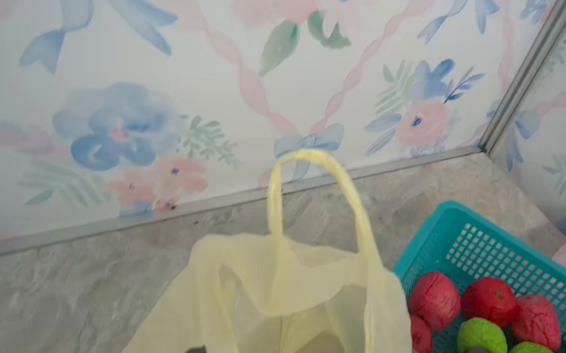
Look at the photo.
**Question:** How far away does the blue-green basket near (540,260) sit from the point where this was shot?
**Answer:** ~17.4 inches

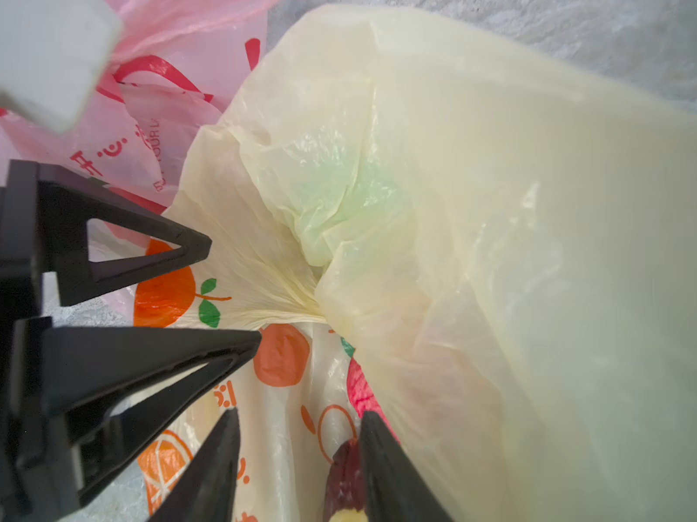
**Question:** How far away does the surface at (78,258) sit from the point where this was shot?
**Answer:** ~4.9 inches

